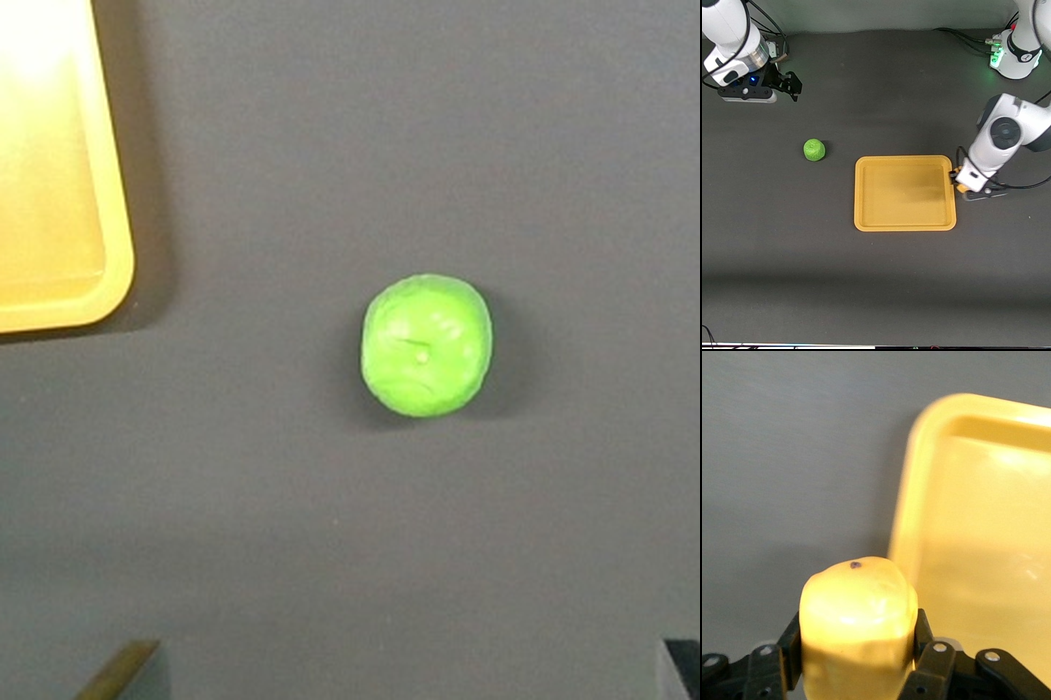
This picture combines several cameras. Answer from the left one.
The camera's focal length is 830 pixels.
1. More than 100 mm wide: is that true of the apple seen at x=428, y=344? Answer in JSON.
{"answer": false}
